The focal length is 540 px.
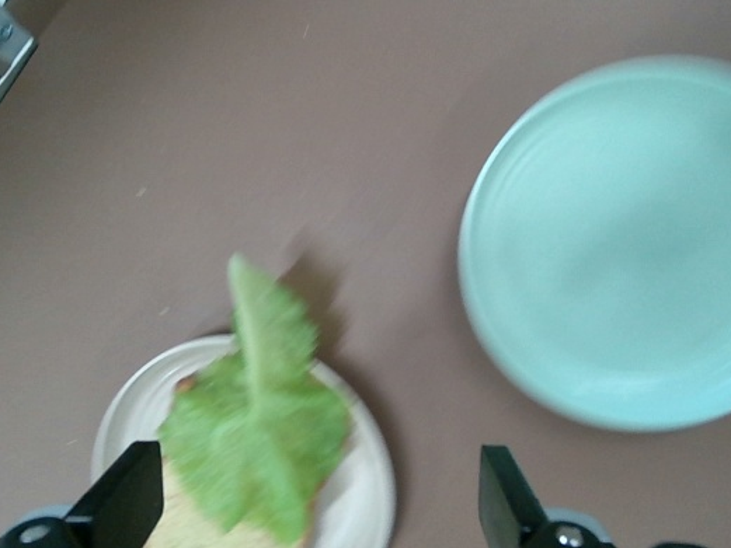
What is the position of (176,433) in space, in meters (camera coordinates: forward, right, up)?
(0.341, -0.119, -0.100)

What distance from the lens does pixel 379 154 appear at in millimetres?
340

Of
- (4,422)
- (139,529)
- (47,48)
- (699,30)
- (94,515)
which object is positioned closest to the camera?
(94,515)

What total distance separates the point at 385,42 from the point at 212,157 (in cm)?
13.4

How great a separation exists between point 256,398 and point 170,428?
0.067 meters

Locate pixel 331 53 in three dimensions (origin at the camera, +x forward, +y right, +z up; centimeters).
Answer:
(33.9, -2.1, 13.9)

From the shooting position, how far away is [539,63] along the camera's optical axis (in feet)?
1.046

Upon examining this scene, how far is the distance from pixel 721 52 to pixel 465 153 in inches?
6.00

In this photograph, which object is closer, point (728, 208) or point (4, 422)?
point (728, 208)

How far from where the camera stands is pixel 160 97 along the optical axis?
36.1 centimetres

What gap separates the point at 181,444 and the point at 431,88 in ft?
0.886

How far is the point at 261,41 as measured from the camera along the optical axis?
0.345m

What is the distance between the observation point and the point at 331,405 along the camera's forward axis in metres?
0.335

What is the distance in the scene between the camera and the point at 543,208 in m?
0.319

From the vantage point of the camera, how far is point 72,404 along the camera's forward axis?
396mm

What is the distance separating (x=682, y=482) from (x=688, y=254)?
13.9 cm

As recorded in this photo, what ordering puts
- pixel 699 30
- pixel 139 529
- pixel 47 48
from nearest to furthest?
pixel 139 529, pixel 699 30, pixel 47 48

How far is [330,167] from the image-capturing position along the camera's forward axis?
13.63 inches

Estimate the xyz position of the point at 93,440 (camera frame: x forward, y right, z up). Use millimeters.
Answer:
(396, -199, -122)

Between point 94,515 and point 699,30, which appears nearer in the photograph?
point 94,515

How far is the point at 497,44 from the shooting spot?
12.66 inches

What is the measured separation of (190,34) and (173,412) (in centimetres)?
24.6

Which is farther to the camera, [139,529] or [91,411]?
[91,411]
